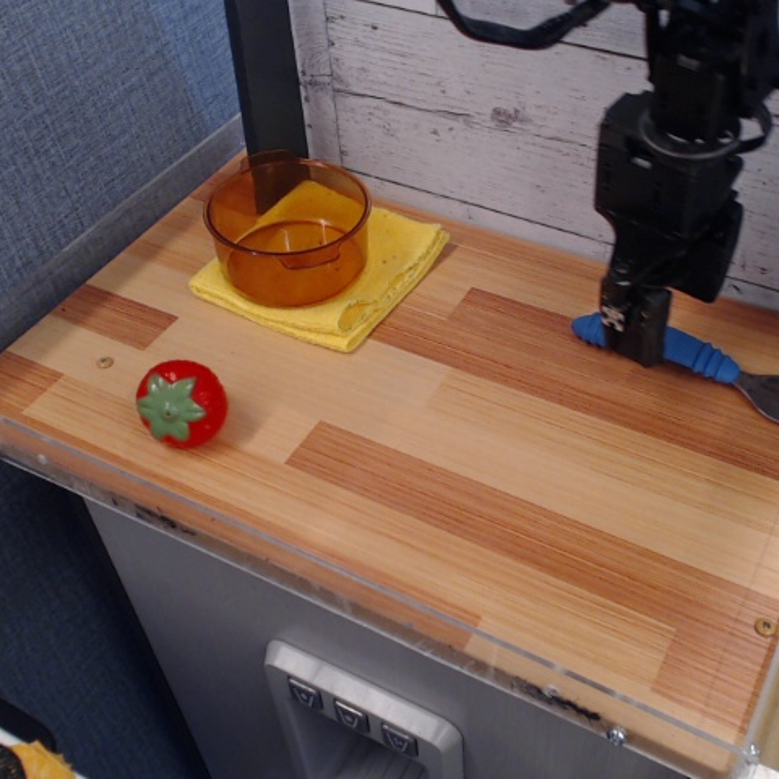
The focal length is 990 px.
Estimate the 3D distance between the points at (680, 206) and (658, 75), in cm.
5.6
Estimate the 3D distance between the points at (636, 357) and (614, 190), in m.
0.079
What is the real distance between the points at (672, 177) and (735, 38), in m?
0.057
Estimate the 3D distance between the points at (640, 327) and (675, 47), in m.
0.117
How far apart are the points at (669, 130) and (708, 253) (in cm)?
9.3
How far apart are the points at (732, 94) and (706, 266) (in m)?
0.112
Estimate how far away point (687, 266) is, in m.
0.483
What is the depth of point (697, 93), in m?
0.373
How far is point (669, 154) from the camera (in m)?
0.388
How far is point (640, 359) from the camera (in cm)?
45.7
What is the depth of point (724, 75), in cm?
36.3
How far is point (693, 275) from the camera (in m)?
0.483
